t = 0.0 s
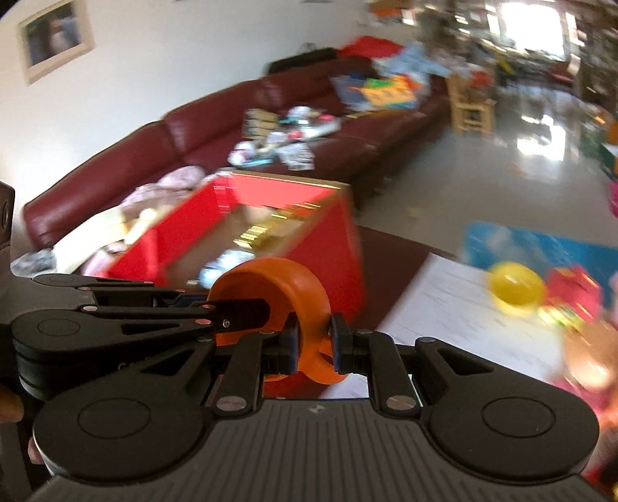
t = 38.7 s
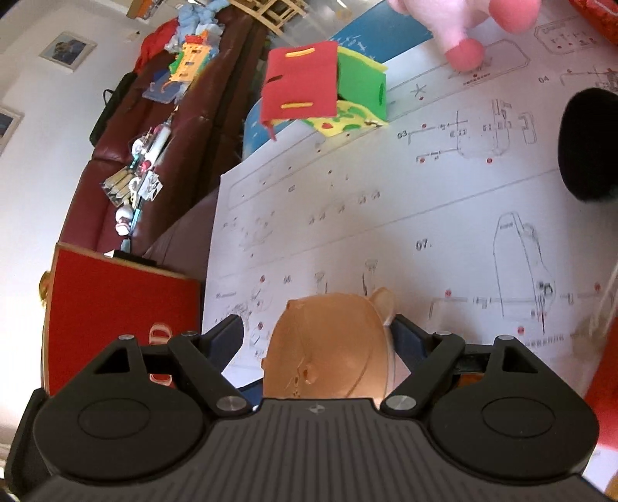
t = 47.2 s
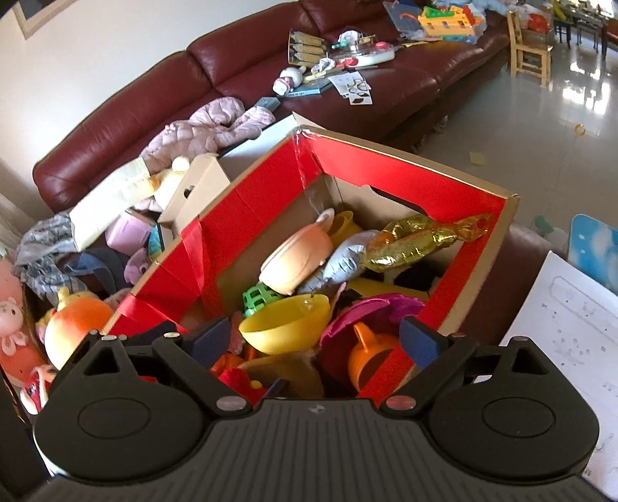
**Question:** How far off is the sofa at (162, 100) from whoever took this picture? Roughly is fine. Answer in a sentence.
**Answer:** From where the picture was taken, the sofa at (162, 100) is about 3 ft away.

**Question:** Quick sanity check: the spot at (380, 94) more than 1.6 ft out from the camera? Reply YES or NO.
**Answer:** YES.

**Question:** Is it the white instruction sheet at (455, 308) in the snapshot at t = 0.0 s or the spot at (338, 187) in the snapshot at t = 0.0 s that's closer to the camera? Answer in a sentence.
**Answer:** Comparing how far the white instruction sheet at (455, 308) in the snapshot at t = 0.0 s and the spot at (338, 187) in the snapshot at t = 0.0 s are from the camera, the nearer is the spot at (338, 187) in the snapshot at t = 0.0 s.

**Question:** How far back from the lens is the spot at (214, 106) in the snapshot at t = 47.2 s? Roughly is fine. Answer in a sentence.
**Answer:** The scene depth at the spot at (214, 106) in the snapshot at t = 47.2 s is 3 ft.

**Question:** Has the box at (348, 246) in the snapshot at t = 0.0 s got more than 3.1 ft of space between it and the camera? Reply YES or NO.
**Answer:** NO.

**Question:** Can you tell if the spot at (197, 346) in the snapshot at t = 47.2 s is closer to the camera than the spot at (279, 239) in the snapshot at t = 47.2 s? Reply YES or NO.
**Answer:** YES.

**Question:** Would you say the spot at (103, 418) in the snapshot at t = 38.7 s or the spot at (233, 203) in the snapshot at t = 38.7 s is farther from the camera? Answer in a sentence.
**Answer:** Between the spot at (103, 418) in the snapshot at t = 38.7 s and the spot at (233, 203) in the snapshot at t = 38.7 s, the object deeper in the scene is the spot at (233, 203) in the snapshot at t = 38.7 s.

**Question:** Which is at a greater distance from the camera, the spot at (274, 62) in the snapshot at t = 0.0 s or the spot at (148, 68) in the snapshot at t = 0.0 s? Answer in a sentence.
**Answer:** Of the spot at (274, 62) in the snapshot at t = 0.0 s and the spot at (148, 68) in the snapshot at t = 0.0 s, the camera is farther from the spot at (274, 62) in the snapshot at t = 0.0 s.

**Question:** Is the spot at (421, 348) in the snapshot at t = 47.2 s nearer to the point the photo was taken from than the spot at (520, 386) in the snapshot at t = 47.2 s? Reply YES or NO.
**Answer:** NO.

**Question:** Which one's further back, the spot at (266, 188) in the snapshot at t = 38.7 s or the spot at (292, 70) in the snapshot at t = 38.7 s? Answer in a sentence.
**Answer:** As for the spot at (266, 188) in the snapshot at t = 38.7 s and the spot at (292, 70) in the snapshot at t = 38.7 s, the farther away is the spot at (266, 188) in the snapshot at t = 38.7 s.

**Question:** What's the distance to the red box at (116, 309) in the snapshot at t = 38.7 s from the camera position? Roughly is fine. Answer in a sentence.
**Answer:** The camera is separated from the red box at (116, 309) in the snapshot at t = 38.7 s by 1 ft.

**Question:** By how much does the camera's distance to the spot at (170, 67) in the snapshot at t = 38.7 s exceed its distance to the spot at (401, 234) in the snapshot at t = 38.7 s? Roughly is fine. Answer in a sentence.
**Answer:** The offset in depth of the spot at (170, 67) in the snapshot at t = 38.7 s relative to the spot at (401, 234) in the snapshot at t = 38.7 s is 4 ft.

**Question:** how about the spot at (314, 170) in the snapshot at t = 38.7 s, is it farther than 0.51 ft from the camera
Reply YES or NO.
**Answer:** YES.

